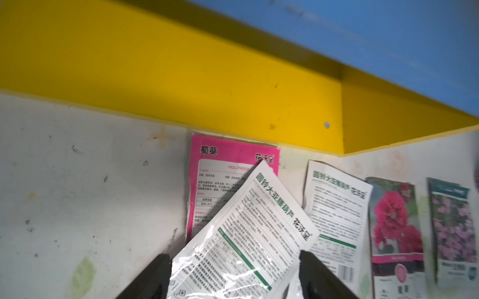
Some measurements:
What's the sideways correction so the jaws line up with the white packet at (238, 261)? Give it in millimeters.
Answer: 5 mm to the right
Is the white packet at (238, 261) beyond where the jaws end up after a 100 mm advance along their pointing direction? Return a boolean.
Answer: false
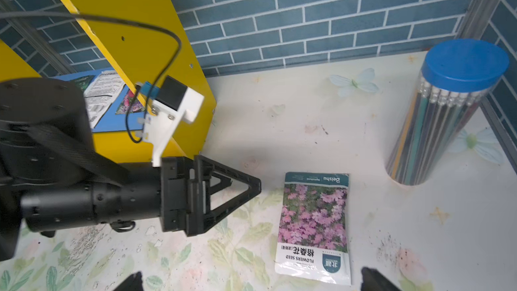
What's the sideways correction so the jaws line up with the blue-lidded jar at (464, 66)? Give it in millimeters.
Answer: 228 mm to the right
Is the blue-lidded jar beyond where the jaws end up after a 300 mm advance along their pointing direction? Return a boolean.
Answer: false
